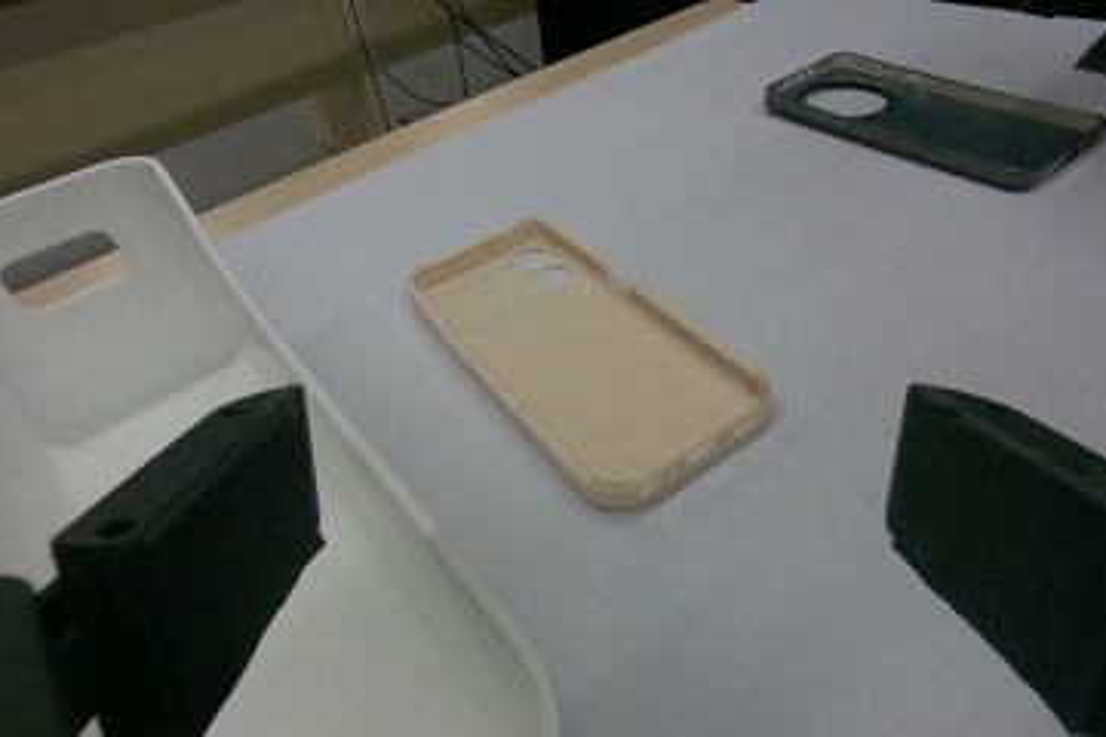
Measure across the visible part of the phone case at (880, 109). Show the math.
True size ≈ 17.2 cm
Opposite edges: (771, 83), (1072, 157)
Size in the image = √((1072 − 771)² + (157 − 83)²) = 310 px
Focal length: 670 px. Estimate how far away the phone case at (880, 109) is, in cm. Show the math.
Distance from the camera = focal length × true size / size in the image = 670 × 17.2 / 310 = 37.2 cm
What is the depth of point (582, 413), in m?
0.252
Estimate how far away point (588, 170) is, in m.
0.399
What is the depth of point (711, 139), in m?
0.408
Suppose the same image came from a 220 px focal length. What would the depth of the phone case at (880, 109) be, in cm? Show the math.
Distance from the camera = focal length × true size / size in the image = 220 × 17.2 / 310 = 12.2 cm
